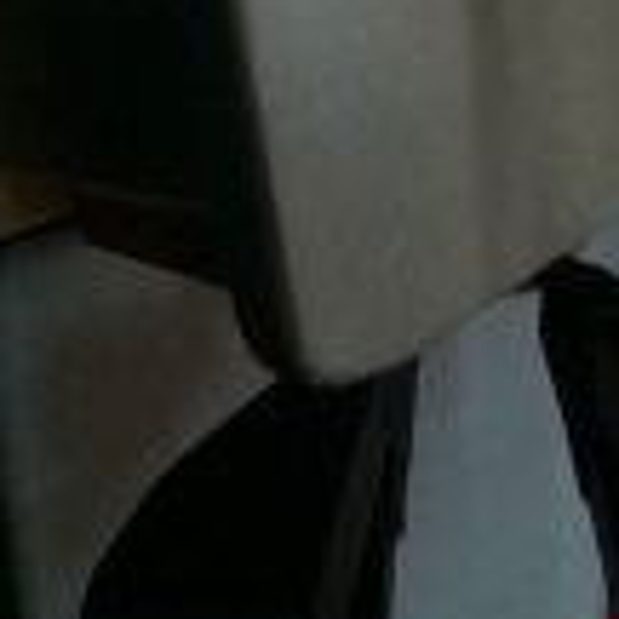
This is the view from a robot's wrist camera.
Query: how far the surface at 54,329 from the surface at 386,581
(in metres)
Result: Close to 0.065 m.
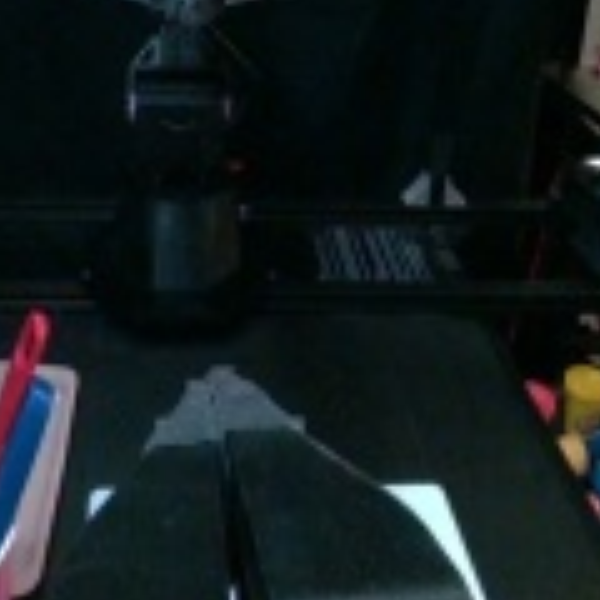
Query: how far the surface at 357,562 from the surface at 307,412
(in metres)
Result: Close to 0.554 m.
